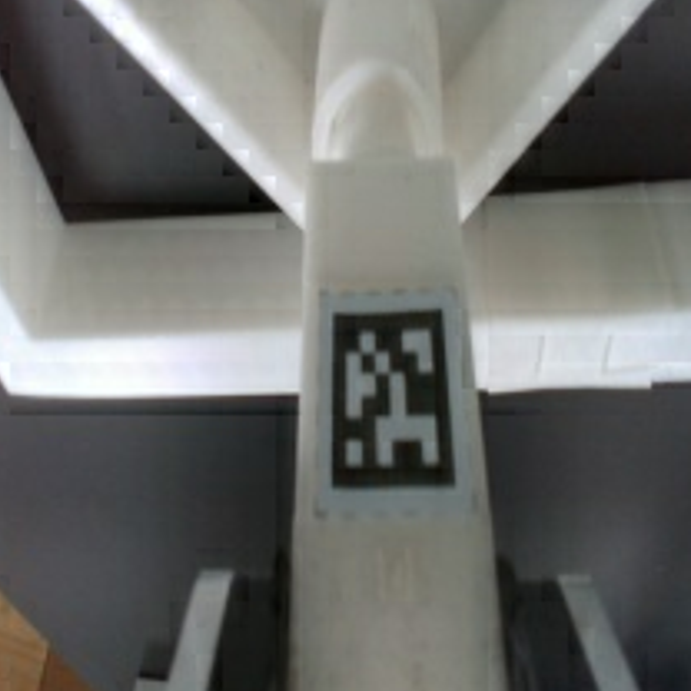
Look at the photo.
> Check the photo: how much farther is pixel (x=636, y=493) than pixel (x=274, y=244)?
[A] 4.7 cm
[B] 7.9 cm
[C] 1.6 cm
[D] 2.8 cm
B
> Pixel (x=666, y=277) to pixel (x=151, y=104), how far?
[A] 16.1 cm
[B] 10.3 cm
A
> Distance of pixel (x=1, y=546) from camera < 78 cm?
[A] Yes
[B] No
A
> Would pixel (x=151, y=104) be more than 6.9 cm from the camera in this shot?
[A] No
[B] Yes
B
> What's the z-distance of pixel (x=616, y=121) from the camera?
[A] 7.6 cm
[B] 3.7 cm
[C] 15.7 cm
[D] 1.8 cm
C
> Depth reading at pixel (x=666, y=277)?
[A] 15.4 cm
[B] 28.9 cm
[C] 4.4 cm
[D] 8.2 cm
A
